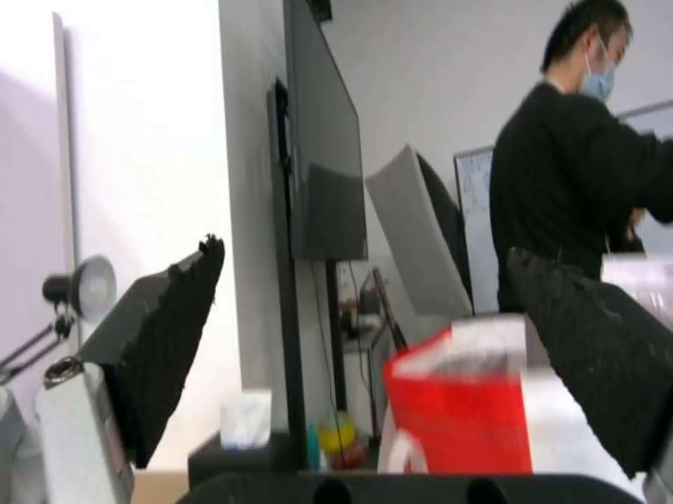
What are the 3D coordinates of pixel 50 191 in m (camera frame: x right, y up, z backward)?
(-0.867, 0.143, -1.004)

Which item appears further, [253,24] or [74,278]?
[253,24]

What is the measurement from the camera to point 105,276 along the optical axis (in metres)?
0.843

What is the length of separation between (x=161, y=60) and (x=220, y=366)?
2.200ft

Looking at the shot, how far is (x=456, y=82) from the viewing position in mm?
2788

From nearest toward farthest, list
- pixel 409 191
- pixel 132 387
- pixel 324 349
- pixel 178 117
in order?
pixel 132 387, pixel 178 117, pixel 324 349, pixel 409 191

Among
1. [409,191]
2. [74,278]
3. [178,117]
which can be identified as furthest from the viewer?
[409,191]

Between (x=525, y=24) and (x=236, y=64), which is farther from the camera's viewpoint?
(x=525, y=24)

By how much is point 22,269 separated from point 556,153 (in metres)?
1.623

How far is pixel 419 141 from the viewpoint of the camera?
2.867 metres

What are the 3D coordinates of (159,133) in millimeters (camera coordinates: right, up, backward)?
(-512, 259, -959)

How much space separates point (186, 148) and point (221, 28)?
10.49 inches

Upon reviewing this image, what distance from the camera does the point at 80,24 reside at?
1.030 metres

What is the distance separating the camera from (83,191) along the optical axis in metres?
1.020

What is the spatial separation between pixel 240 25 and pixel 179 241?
0.521m

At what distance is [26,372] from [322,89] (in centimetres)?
106.4

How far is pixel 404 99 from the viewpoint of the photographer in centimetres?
291.0

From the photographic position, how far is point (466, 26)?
2.778 m

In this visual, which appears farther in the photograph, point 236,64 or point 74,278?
point 236,64

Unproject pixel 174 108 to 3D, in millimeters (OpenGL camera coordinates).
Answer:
(-462, 309, -948)

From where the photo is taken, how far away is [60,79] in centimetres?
100.9

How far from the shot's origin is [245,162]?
0.986m

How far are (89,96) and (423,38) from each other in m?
2.579
